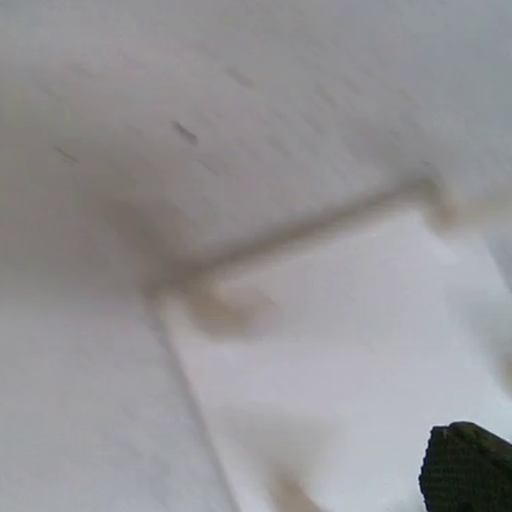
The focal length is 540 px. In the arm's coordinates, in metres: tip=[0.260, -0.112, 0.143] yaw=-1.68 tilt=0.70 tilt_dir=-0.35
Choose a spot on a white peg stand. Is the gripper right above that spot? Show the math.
White peg stand: at (382, 336)
Going straight down, the gripper lands at: (132, 416)
Offset right in the picture ≈ 0.114 m
Offset up in the picture ≈ 0.035 m
Picture right, in the arm's axes = (cos(yaw), sin(yaw)) = (cos(-1.68), sin(-1.68)) = (-0.109, -0.994)
Picture up, in the arm's axes = (-sin(yaw), cos(yaw)) = (0.994, -0.109)
Move = offset right × picture right + offset up × picture up = 0.114 × (-0.109, -0.994) + 0.035 × (0.994, -0.109) = (0.022, -0.117) m
Target = tip + move = (0.260, -0.112) + (0.022, -0.117) = (0.282, -0.229) m
Length of the move = √(0.022² + (-0.117)²) = 0.119 m
Lined up (within 0.02 m)? 0.119 ≥ 0.02, so no
